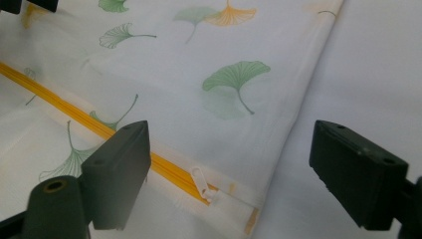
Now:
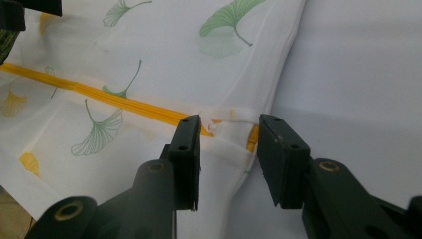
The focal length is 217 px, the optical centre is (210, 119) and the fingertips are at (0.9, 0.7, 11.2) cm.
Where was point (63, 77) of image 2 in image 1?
[45, 86]
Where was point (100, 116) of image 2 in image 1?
[81, 143]
